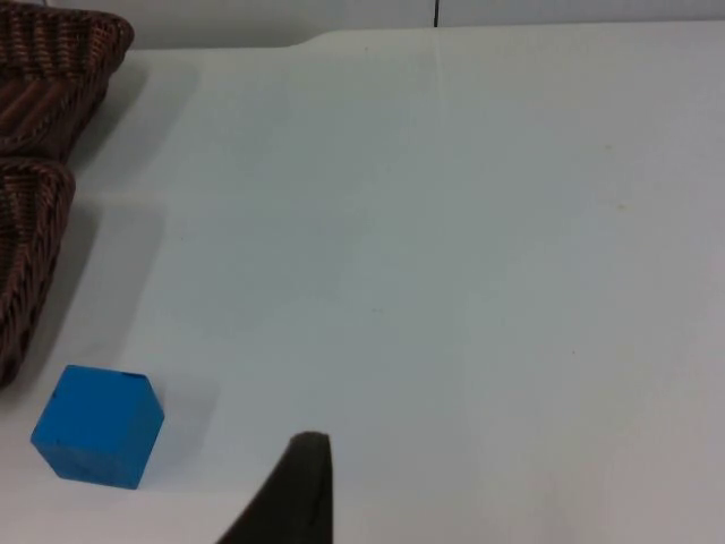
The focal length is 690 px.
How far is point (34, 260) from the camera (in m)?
0.440
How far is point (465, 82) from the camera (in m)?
0.660
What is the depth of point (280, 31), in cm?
72.3
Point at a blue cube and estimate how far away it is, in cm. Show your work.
Position in the image: (99, 424)
Endpoints: (77, 480), (118, 372)
Span in pixels = √((118 − 77)² + (480 − 372)²) = 116 px
Actual span ≈ 6.8 cm
Distance from the camera = focal length × actual span / span in pixels = 690 × 6.8 / 116 = 40.4 cm
